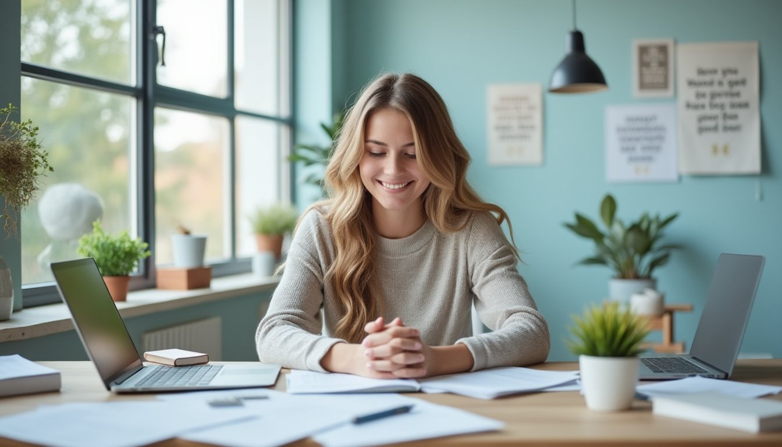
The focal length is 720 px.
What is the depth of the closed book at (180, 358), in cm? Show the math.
Edges: (143, 357), (209, 357)
Physical size: about 14.5 cm
Size in the image = 209 - 143 = 66 px
Distance from the camera = focal length * physical size / size in the image = 720 * 14.5 / 66 = 158.2 cm
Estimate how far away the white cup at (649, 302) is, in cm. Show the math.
Edges: (629, 302), (664, 302)
Physical size: about 18.0 cm
Size in the image = 664 - 629 = 35 px
Distance from the camera = focal length * physical size / size in the image = 720 * 18.0 / 35 = 370.3 cm
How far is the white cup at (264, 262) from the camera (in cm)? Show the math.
Edges: (264, 251), (264, 277)
Physical size: about 14.0 cm
Size in the image = 277 - 251 = 26 px
Distance from the camera = focal length * physical size / size in the image = 720 * 14.0 / 26 = 387.7 cm
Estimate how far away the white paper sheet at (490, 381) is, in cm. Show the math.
Edges: (425, 392), (576, 372)
Physical size: about 28.6 cm
Size in the image = sqrt((576 - 425)^2 + (392 - 372)^2) = 152 px
Distance from the camera = focal length * physical size / size in the image = 720 * 28.6 / 152 = 135.5 cm
